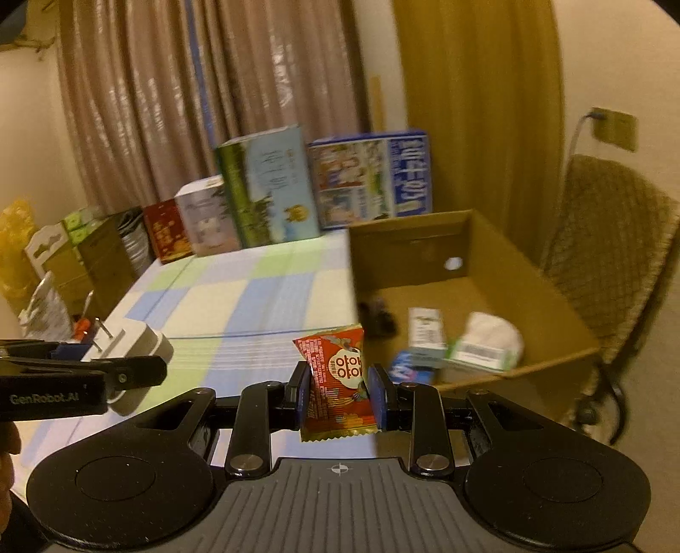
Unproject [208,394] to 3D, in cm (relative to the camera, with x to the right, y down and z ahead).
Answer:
(-3.8, 3.0, 8.6)

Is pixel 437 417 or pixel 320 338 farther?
pixel 320 338

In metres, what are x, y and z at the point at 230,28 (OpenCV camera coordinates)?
(-0.537, -1.318, 1.108)

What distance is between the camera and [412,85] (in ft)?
2.162

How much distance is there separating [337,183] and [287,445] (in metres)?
0.593

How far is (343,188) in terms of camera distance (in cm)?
73.7

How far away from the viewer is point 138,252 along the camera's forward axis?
149.8 centimetres

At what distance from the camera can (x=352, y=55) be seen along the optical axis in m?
1.232

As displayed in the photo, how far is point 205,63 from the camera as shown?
46.46 inches

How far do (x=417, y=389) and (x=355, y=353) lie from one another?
5.4 centimetres

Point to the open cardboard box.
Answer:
(425, 242)

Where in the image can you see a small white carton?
[425, 335]

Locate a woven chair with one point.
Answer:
[612, 238]

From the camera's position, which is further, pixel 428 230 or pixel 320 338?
pixel 428 230

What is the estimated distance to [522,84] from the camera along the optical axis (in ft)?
2.073

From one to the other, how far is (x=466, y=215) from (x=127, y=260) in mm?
1595

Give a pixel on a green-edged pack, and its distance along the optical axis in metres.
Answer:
(480, 353), 0.253 metres

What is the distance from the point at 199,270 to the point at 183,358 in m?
0.306

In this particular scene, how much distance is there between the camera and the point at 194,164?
4.924 feet

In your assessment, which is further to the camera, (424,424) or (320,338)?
(320,338)

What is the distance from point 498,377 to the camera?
21.2 cm
